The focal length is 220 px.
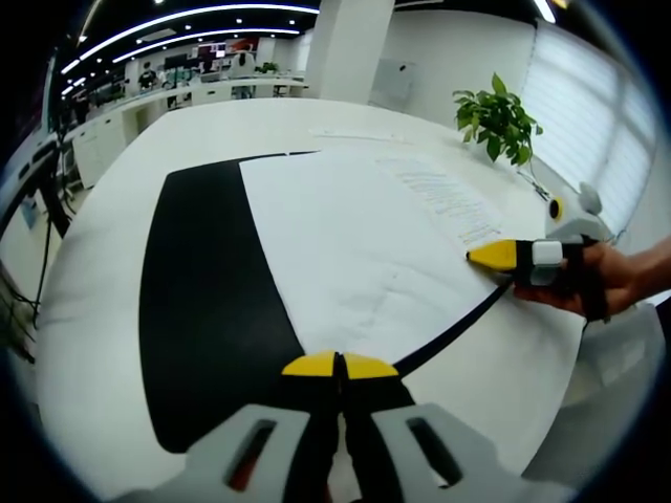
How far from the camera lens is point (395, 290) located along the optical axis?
16.2 centimetres

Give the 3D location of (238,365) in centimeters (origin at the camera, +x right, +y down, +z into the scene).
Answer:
(-5.8, 6.7, 10.8)

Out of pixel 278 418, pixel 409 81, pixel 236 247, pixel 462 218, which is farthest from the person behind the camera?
pixel 409 81

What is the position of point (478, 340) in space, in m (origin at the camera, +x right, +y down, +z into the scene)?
(0.116, 0.073, 0.145)

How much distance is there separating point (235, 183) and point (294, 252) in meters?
0.132

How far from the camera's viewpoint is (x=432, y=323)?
145 millimetres

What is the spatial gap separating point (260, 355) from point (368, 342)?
67mm

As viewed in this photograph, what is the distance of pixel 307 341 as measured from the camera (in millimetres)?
126

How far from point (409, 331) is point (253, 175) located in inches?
9.49

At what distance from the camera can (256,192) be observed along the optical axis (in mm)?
225

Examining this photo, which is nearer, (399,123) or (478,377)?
(478,377)

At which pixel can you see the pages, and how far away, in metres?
(346, 241), 0.191 metres

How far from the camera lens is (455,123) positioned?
2073 millimetres

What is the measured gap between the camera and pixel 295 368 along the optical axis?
8.3 cm

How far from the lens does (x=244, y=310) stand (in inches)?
5.25

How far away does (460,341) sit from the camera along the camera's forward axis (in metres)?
0.143

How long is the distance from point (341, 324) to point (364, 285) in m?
0.037

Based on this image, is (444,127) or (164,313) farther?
(444,127)
